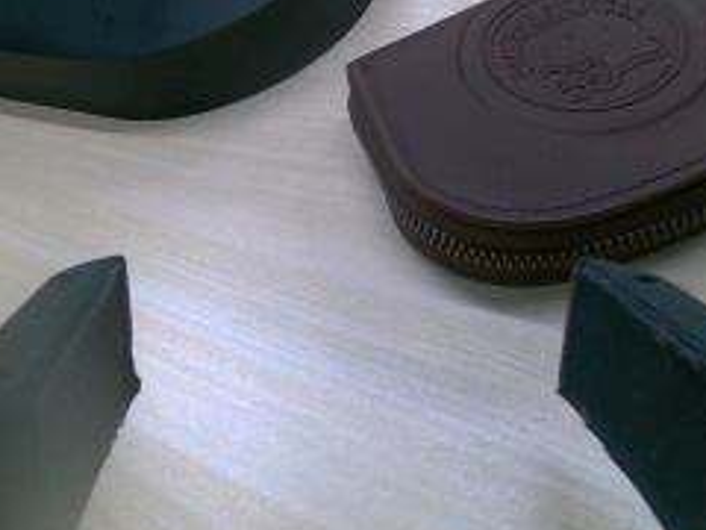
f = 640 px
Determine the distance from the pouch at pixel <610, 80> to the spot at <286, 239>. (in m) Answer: Looks like 0.093 m.
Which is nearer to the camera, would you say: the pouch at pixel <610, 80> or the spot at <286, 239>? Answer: Looks like the pouch at pixel <610, 80>.
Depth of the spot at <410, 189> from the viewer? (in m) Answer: That's 0.153 m.
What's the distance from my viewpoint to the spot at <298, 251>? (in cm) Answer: The depth is 18.3 cm.
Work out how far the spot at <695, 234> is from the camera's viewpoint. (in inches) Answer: About 6.3 in from the camera.
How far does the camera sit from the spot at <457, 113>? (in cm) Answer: Approximately 16.1 cm.
